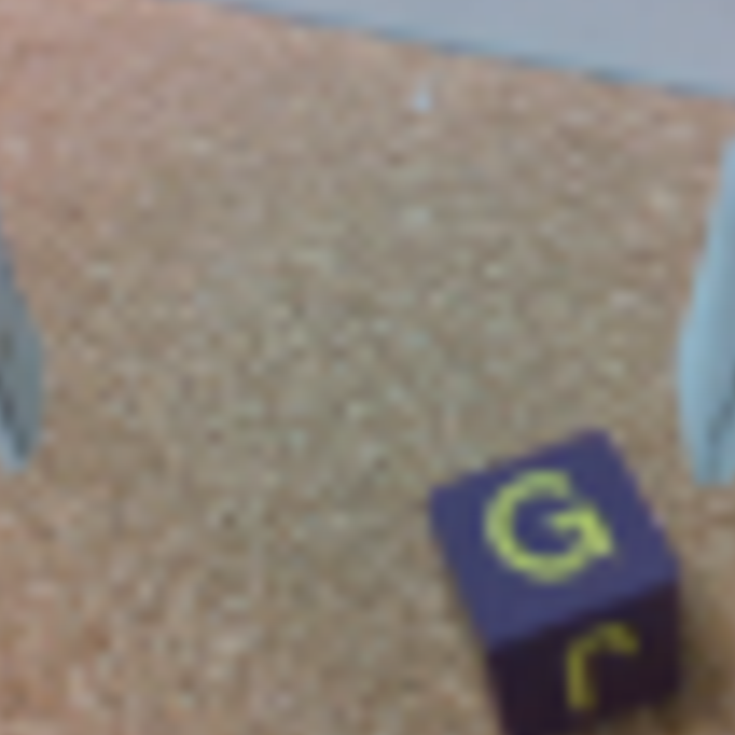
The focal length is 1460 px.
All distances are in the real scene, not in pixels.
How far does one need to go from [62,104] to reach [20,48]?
0.034m

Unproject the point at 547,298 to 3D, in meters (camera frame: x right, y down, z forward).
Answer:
(0.040, -0.016, 0.325)

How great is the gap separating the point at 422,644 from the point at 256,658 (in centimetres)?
3.2

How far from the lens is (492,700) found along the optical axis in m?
0.245

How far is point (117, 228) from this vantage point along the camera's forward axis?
37.0cm

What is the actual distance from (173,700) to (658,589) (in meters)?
0.097

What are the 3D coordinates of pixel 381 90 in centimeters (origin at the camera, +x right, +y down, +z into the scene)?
(0.4, -7.4, 38.9)

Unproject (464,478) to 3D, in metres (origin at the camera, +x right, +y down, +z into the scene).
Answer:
(0.017, 0.019, 0.248)

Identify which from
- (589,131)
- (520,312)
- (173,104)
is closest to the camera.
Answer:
(520,312)

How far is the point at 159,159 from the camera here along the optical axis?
386 mm

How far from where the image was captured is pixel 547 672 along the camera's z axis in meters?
0.236

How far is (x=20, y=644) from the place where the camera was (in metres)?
0.288

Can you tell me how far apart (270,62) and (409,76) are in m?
0.042

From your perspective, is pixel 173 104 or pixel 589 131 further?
pixel 173 104

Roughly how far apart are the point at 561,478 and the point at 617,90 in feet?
0.513

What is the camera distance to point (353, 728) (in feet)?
0.855

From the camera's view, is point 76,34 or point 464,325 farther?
point 76,34

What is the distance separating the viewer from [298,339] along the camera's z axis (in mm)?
331

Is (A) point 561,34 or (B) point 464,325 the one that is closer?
(B) point 464,325

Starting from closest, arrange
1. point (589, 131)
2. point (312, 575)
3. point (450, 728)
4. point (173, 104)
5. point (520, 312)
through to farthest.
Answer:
point (450, 728)
point (312, 575)
point (520, 312)
point (589, 131)
point (173, 104)

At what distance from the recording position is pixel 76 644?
286 mm

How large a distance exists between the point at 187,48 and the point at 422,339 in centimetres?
14.1

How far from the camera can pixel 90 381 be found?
335 mm
